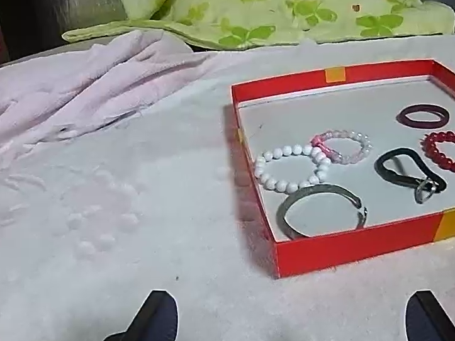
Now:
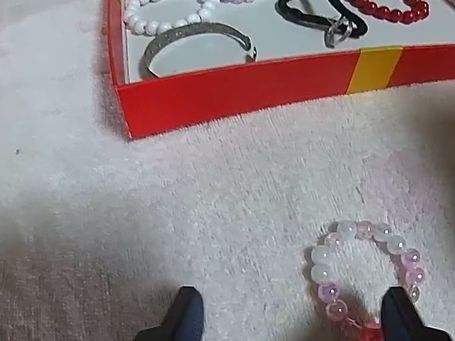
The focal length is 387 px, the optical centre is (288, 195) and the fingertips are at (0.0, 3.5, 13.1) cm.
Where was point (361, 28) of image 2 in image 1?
[442, 185]
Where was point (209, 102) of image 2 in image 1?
[337, 254]
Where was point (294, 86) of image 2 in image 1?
[396, 240]
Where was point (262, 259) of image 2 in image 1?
out of view
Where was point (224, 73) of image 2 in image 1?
[349, 235]
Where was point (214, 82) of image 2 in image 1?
[341, 241]
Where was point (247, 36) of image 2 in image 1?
[357, 197]
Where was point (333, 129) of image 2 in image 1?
[425, 270]
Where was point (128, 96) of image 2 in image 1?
[280, 250]
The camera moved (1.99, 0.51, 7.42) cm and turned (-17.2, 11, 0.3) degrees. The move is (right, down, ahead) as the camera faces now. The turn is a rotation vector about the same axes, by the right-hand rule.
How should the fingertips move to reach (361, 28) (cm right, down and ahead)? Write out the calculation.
Match in image 1: (442, 185)
Lens distortion: too large to triangulate
Estimated depth ≈ 21.7 cm
Right of the camera ≈ 4.4 cm
Down from the camera ≈ -10.2 cm
From the fingertips = (right, down, depth) − fingertips = (4.4, -10.2, 21.7) − (0.0, 3.5, 13.1) = (4.4, -13.7, 8.6) cm
Is that point where the fingertips would close? no
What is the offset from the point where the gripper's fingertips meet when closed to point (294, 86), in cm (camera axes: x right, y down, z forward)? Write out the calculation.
Match in image 1: (396, 240)
Lens distortion: too large to triangulate
Estimated depth ≈ 18.1 cm
Right of the camera ≈ 0.3 cm
Down from the camera ≈ -5.3 cm
From the fingertips = (right, down, depth) − fingertips = (0.3, -5.3, 18.1) − (0.0, 3.5, 13.1) = (0.3, -8.8, 5.0) cm
Is that point where the fingertips would close? no
